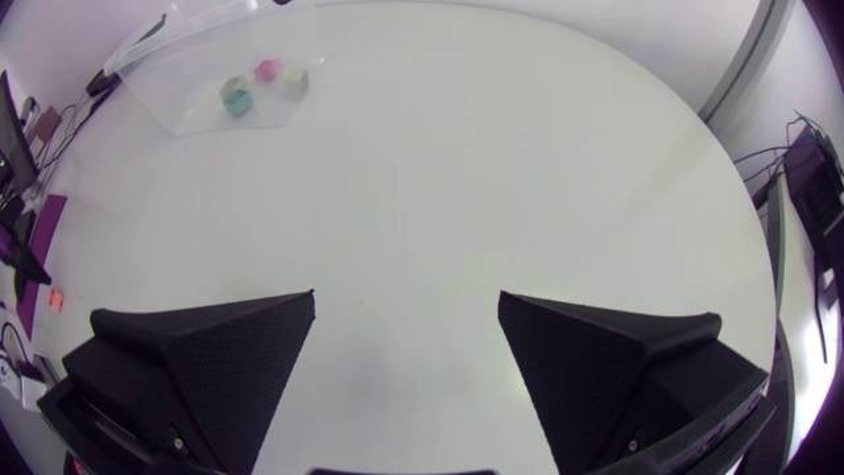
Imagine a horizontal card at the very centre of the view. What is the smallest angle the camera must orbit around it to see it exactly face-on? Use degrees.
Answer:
25°
